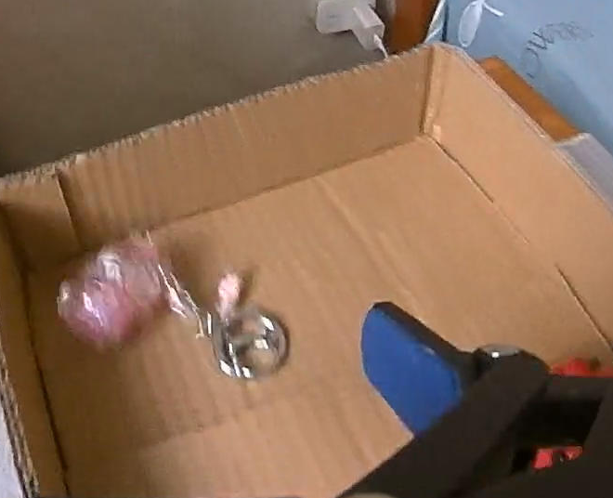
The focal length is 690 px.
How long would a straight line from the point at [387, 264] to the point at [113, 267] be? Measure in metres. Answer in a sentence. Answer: The vector from the point at [387, 264] to the point at [113, 267] has a length of 0.132 m.
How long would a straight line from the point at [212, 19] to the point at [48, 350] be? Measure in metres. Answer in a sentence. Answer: The vector from the point at [212, 19] to the point at [48, 350] has a length of 0.694 m.
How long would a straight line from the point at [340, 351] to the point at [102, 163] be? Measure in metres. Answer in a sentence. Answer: The vector from the point at [340, 351] to the point at [102, 163] has a length of 0.137 m.
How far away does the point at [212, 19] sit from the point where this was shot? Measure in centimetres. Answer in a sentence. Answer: In this image, the depth of the point at [212, 19] is roughly 89.2 cm.
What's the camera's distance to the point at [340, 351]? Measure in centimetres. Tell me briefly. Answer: The point at [340, 351] is at a depth of 30.8 cm.
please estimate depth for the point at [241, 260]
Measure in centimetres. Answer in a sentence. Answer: Relative to the camera, the point at [241, 260] sits at a depth of 33.8 cm.
